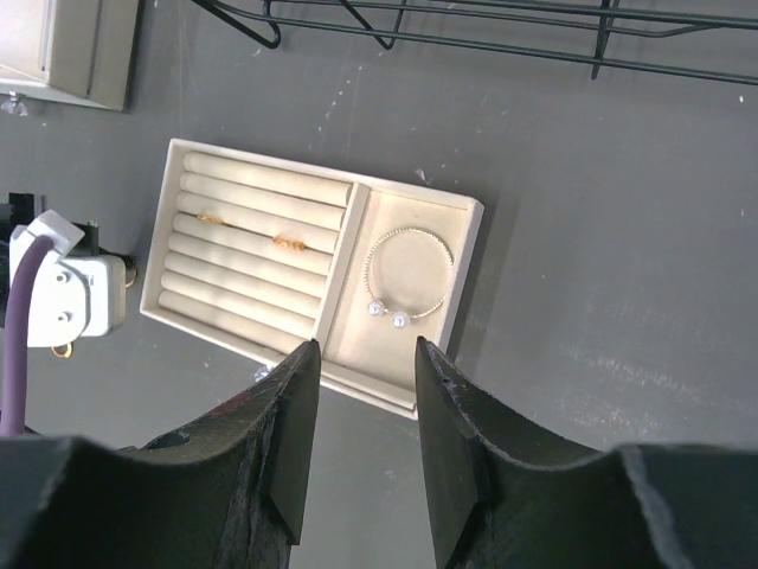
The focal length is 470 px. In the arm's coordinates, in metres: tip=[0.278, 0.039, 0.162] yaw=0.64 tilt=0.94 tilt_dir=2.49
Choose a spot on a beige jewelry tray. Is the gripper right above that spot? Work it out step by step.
Beige jewelry tray: at (367, 366)
Where the gripper would land: (451, 326)
Offset right in the picture ~ -0.059 m
Offset up in the picture ~ -0.029 m
Picture right, in the arm's axes = (cos(yaw), sin(yaw)) = (cos(0.64), sin(0.64)) = (0.802, 0.597)
Picture up, in the arm's axes = (-sin(yaw), cos(yaw)) = (-0.597, 0.802)
Move = offset right * picture right + offset up * picture up = -0.059 * (0.802, 0.597) + (-0.029) * (-0.597, 0.802) = (-0.030, -0.058) m
Goal = tip + move = (0.278, 0.039) + (-0.030, -0.058) = (0.248, -0.019) m
Distance to move = sqrt((-0.030)**2 + (-0.058)**2) = 0.065 m
Lined up (within 0.02 m)? 0.065 >= 0.02, so no
